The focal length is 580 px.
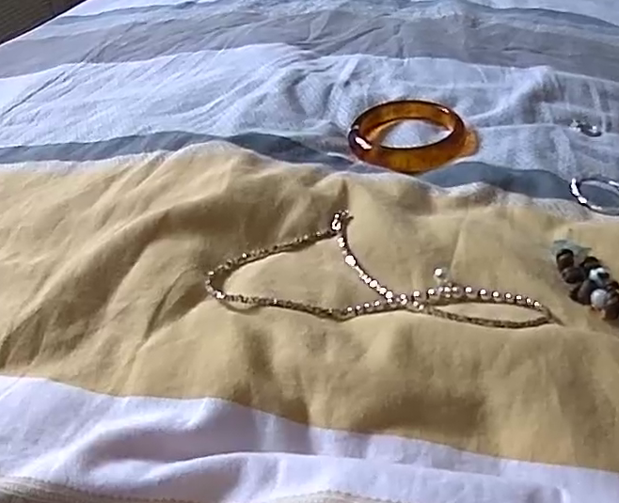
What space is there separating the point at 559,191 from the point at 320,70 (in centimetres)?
23.7

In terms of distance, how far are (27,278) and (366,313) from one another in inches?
7.30

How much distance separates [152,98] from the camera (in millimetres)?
459

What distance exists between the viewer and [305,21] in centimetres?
61.5

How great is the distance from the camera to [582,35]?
0.570 m

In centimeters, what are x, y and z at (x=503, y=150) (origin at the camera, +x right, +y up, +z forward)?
(11.6, 6.5, 34.2)

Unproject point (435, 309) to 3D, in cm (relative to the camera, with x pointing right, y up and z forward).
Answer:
(5.3, -2.4, 23.9)

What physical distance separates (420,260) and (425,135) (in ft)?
0.450

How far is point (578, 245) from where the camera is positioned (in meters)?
0.261

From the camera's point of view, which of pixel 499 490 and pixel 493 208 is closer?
pixel 499 490

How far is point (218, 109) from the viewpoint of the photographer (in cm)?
41.9

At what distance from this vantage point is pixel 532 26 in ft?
1.918

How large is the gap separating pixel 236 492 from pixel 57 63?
604 millimetres

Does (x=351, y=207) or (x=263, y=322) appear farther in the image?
(x=351, y=207)

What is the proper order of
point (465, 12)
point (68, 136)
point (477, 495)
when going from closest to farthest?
point (477, 495), point (68, 136), point (465, 12)

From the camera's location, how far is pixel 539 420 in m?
0.187

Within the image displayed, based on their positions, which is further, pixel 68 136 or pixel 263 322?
pixel 68 136

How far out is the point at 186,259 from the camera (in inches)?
10.96

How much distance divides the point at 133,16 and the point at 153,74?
1.068 feet

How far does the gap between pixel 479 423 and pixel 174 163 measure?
245 mm

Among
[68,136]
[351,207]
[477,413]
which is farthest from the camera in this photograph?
[68,136]

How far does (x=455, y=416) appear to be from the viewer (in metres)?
0.196

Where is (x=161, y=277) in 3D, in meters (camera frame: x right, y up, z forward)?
(-0.071, -0.010, 0.271)
